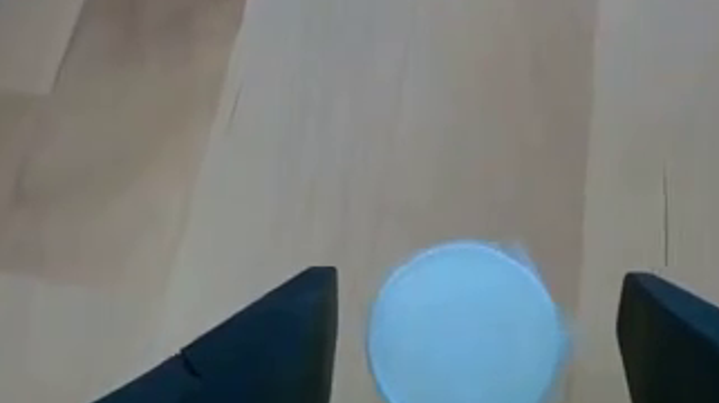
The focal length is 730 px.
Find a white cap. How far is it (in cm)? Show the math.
Position in the image: (469, 345)
Edges: (368, 342), (567, 342)
Apparent size = 567 - 368 = 199 px
Real size ≈ 2.6 cm
Depth = focal length · real size / apparent size = 730 · 2.6 / 199 = 9.5 cm
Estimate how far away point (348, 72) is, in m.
0.186
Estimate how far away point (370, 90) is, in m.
0.183
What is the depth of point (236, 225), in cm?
17.3
